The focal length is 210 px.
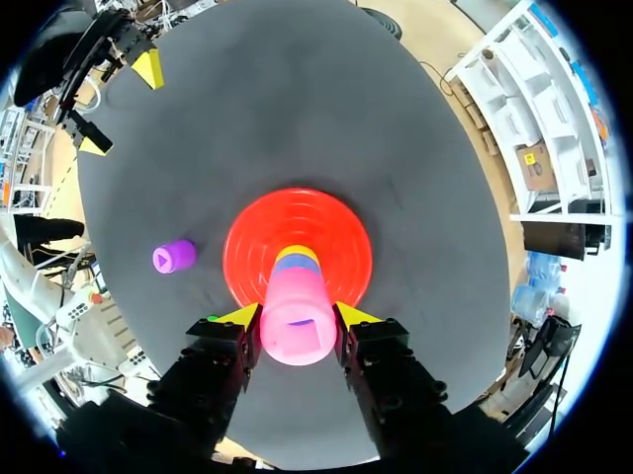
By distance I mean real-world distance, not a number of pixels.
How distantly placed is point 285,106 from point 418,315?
0.328 metres

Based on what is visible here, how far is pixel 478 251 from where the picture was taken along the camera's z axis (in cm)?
23.3

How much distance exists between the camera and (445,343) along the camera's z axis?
24.2cm

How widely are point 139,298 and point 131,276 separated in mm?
38

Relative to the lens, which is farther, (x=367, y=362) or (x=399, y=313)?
(x=399, y=313)

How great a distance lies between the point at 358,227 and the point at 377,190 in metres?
0.056

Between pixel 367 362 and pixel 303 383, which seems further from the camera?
pixel 303 383

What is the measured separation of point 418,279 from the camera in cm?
23.8

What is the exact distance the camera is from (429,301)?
0.784 ft

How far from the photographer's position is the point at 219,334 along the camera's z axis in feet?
0.253

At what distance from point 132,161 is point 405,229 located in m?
0.410

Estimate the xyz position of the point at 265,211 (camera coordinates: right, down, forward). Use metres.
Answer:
(-0.041, -0.020, 0.216)

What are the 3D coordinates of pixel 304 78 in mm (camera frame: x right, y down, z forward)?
(-1, -203, 224)

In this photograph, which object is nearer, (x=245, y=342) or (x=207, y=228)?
(x=245, y=342)

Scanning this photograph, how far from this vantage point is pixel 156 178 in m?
0.235

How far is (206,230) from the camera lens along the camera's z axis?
239 millimetres

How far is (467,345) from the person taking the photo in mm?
241

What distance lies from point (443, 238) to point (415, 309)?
10.3cm

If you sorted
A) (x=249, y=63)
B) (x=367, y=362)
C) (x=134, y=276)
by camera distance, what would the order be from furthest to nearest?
(x=134, y=276) > (x=249, y=63) > (x=367, y=362)

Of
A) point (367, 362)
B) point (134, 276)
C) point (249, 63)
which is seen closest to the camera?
point (367, 362)

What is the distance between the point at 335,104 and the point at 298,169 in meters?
0.101

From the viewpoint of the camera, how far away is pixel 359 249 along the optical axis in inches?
8.49

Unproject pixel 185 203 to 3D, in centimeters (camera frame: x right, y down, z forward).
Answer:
(-15.3, -3.4, 23.7)
